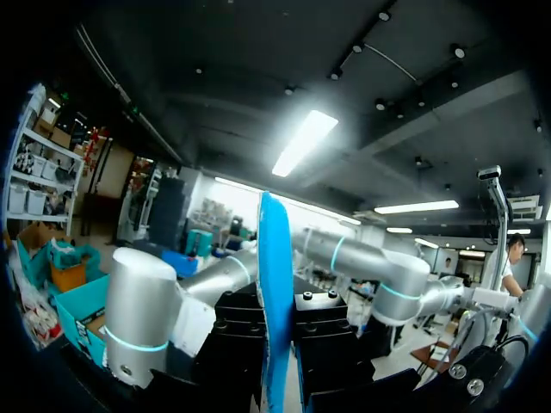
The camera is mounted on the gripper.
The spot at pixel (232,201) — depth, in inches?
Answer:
252.3 in
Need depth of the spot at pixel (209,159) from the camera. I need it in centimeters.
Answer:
594.2 cm
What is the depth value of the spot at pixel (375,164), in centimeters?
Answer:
318.6 cm
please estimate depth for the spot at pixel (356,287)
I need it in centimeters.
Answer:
230.3 cm
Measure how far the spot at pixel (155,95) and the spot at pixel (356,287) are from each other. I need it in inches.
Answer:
182.2 in
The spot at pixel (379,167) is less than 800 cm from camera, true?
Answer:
yes
